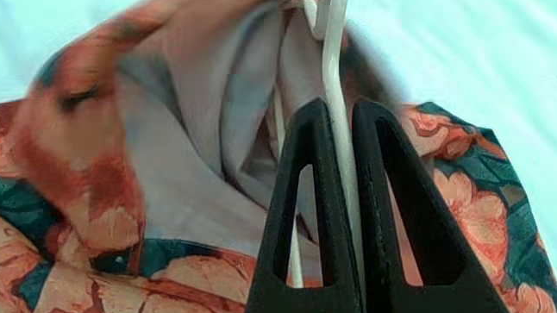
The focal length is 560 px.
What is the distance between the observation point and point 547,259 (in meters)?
0.43

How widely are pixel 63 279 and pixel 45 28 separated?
181mm

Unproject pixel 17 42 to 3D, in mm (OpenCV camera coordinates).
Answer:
(-169, -74, 364)

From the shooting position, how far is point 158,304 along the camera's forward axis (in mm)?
299

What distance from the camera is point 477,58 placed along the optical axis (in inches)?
20.07

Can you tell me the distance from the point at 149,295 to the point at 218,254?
0.173 feet

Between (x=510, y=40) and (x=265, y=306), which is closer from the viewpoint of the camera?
(x=265, y=306)

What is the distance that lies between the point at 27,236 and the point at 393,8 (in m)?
0.36

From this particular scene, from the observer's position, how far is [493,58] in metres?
0.52

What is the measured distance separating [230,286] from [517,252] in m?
0.23

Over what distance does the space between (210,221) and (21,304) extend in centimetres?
11.0

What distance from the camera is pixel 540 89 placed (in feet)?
1.71

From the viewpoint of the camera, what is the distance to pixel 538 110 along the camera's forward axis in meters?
0.51

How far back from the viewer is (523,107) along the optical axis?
0.51 meters

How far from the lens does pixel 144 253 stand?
332mm

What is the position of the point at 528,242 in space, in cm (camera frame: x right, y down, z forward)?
(19.2, 6.6, 42.7)

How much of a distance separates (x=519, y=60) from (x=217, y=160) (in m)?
0.36

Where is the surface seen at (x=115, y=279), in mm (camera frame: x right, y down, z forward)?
(-88, 66, 305)

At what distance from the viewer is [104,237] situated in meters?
0.31
